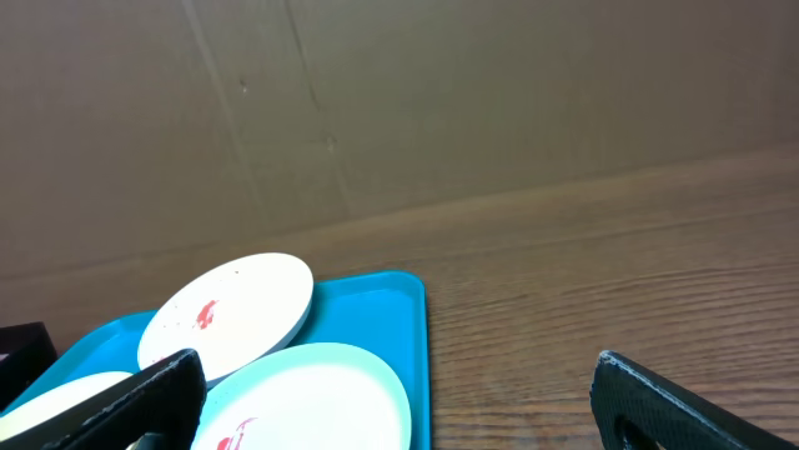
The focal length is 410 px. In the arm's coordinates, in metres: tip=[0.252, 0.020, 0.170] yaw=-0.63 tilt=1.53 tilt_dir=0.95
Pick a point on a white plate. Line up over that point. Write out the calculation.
White plate: at (231, 310)
Where the gripper would land: below the picture
Offset right in the picture: about -0.231 m
Offset up in the picture: about 0.295 m
Picture right, in the arm's axes = (cos(yaw), sin(yaw)) = (cos(-0.63), sin(-0.63)) = (0.808, -0.589)
Picture up, in the arm's axes = (-sin(yaw), cos(yaw)) = (0.589, 0.808)
Move = offset right * picture right + offset up * picture up = -0.231 * (0.808, -0.589) + 0.295 * (0.589, 0.808) = (-0.013, 0.374) m
New position = tip + move = (0.252, 0.020) + (-0.013, 0.374) = (0.239, 0.394) m
Length of the move = sqrt((-0.013)^2 + 0.374^2) = 0.374 m
Already lined up (within 0.02 m)? 0.374 >= 0.02, so no
